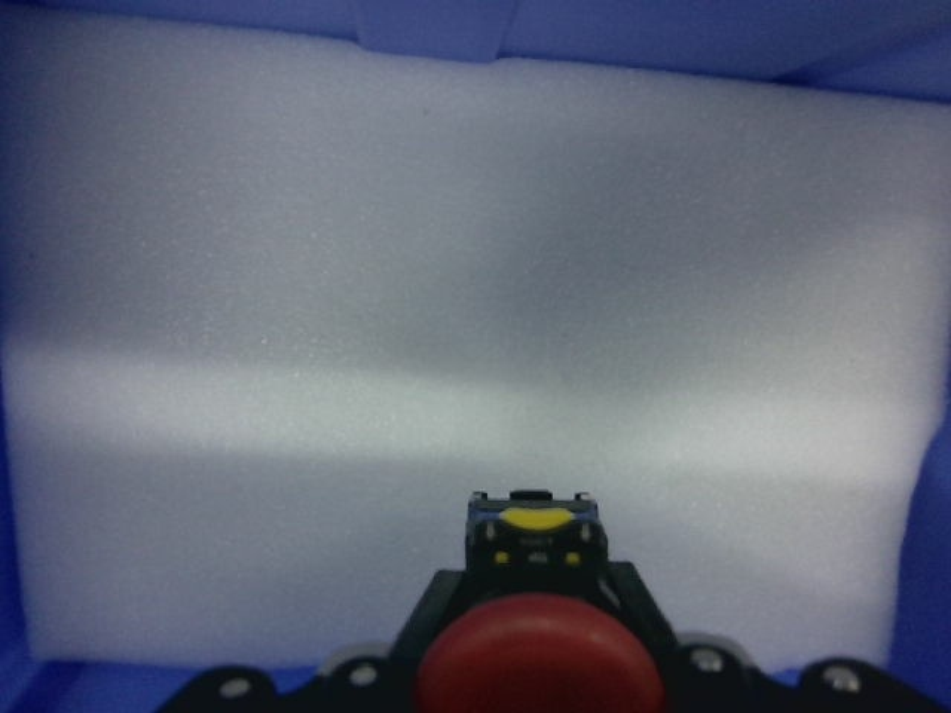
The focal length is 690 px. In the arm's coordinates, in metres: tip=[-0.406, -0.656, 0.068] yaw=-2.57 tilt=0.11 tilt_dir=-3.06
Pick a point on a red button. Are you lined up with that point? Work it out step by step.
Red button: at (526, 652)
Going straight down, the gripper lands at: (506, 533)
Offset right in the picture ≈ -0.007 m (measured in the arm's xy plane; from this camera angle, the point appears right of the landing spot)
Offset up in the picture ≈ 0.015 m (measured in the arm's xy plane; from this camera angle, the point appears below the landing spot)
Picture right, in the arm's axes = (cos(yaw), sin(yaw)) = (cos(-2.57), sin(-2.57)) = (-0.841, -0.541)
Picture up, in the arm's axes = (-sin(yaw), cos(yaw)) = (0.541, -0.841)
Move = offset right · picture right + offset up · picture up = -0.007 · (-0.841, -0.541) + 0.015 · (0.541, -0.841) = (0.014, -0.009) m
New position = tip + move = (-0.406, -0.656) + (0.014, -0.009) = (-0.392, -0.665) m
Length of the move = √(0.014² + (-0.009)²) = 0.017 m
Lined up (within 0.02 m)? 0.017 < 0.02, so yes
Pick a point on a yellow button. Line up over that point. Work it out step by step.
Yellow button: at (526, 519)
Going straight down, the gripper lands at: (506, 533)
Offset right in the picture ≈ -0.001 m
Offset up in the picture ≈ 0.024 m
Picture right, in the arm's axes = (cos(yaw), sin(yaw)) = (cos(-2.57), sin(-2.57)) = (-0.841, -0.541)
Picture up, in the arm's axes = (-sin(yaw), cos(yaw)) = (0.541, -0.841)
Move = offset right · picture right + offset up · picture up = -0.001 · (-0.841, -0.541) + 0.024 · (0.541, -0.841) = (0.014, -0.020) m
New position = tip + move = (-0.406, -0.656) + (0.014, -0.020) = (-0.392, -0.676) m
Length of the move = √(0.014² + (-0.020)²) = 0.024 m
Lined up before moving (within 0.02 m)? 0.024 ≥ 0.02, so no
